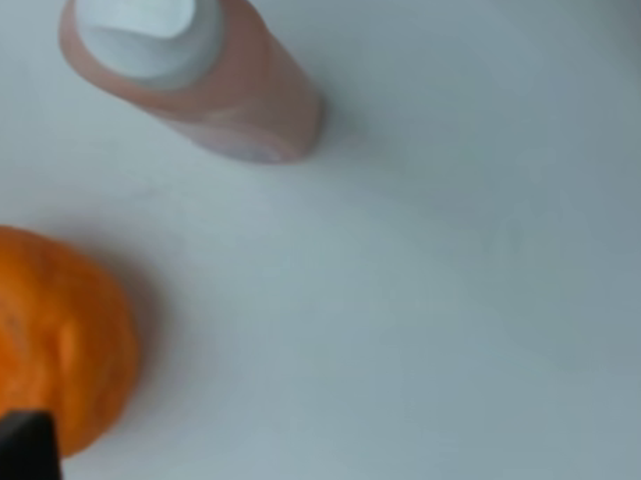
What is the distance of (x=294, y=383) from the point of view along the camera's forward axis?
0.886ft

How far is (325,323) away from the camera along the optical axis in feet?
0.89

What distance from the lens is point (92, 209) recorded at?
0.28 metres

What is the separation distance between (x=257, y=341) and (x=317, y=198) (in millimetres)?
50

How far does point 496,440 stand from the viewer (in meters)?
0.26

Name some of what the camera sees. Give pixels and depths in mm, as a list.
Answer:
- pink bottle (188, 59): 166 mm

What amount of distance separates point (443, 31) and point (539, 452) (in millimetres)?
138

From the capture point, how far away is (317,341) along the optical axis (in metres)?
0.27

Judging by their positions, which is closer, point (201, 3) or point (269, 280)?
point (201, 3)

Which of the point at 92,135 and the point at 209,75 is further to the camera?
the point at 92,135

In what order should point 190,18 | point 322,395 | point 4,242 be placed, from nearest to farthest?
1. point 190,18
2. point 4,242
3. point 322,395

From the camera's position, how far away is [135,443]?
27.4cm

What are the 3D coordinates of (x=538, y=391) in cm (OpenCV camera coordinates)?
(6.9, 4.8, 26.2)

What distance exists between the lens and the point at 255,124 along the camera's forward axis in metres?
0.22

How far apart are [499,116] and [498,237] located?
0.04 m

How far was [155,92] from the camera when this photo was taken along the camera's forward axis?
0.17 m

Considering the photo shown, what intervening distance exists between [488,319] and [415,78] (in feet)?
0.27

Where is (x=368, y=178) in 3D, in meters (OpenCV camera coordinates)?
(0.016, -0.020, 0.271)
